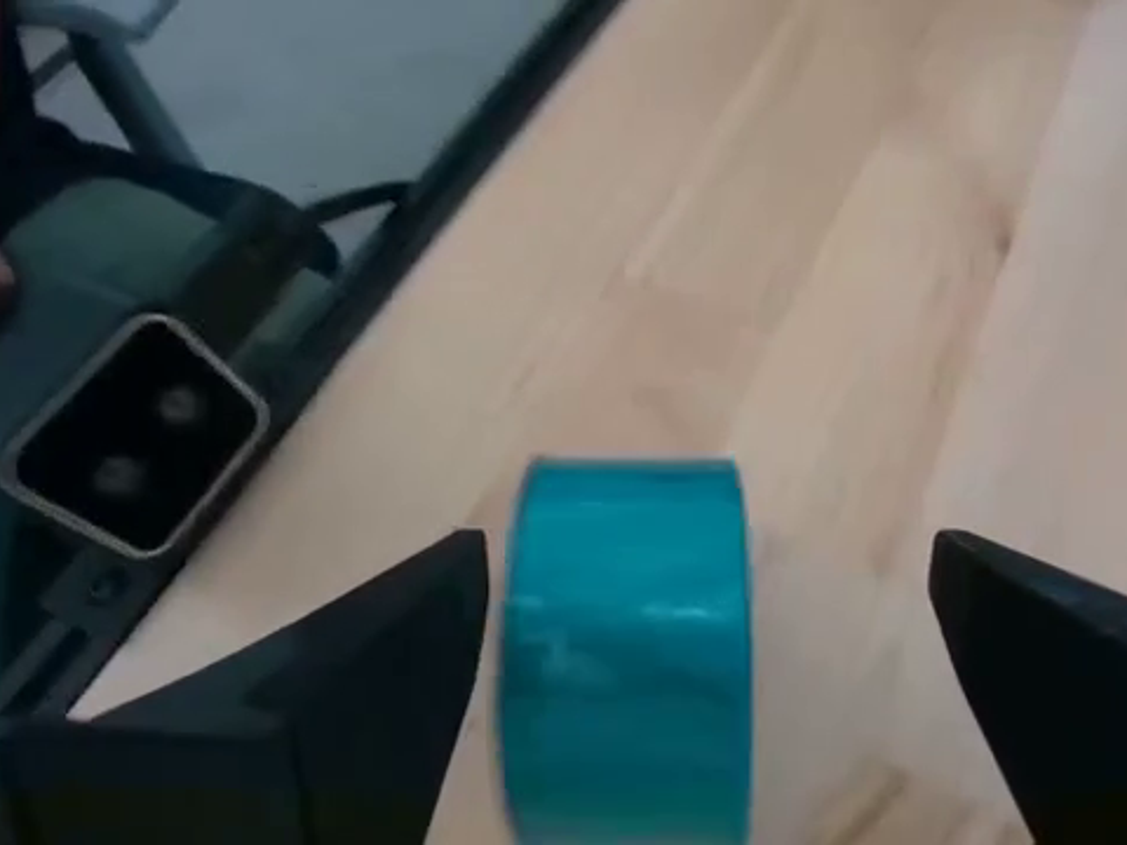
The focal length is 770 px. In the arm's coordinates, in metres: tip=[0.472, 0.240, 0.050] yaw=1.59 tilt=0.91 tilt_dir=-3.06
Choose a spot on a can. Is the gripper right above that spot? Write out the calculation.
Can: at (628, 634)
Going straight down, the gripper lands at: (725, 562)
Offset right in the image ≈ -0.014 m
Offset up in the image ≈ -0.011 m
Image right, in the arm's axes = (cos(yaw), sin(yaw)) = (cos(1.59), sin(1.59)) = (-0.019, 1.000)
Image up, in the arm's axes = (-sin(yaw), cos(yaw)) = (-1.000, -0.019)
Move = offset right × image right + offset up × image up = -0.014 × (-0.019, 1.000) + (-0.011) × (-1.000, -0.019) = (0.011, -0.014) m
Goal = tip + move = (0.472, 0.240) + (0.011, -0.014) = (0.483, 0.226) m
Length of the move = √(0.011² + (-0.014)²) = 0.018 m
Lined up (within 0.02 m)? 0.018 < 0.02, so yes
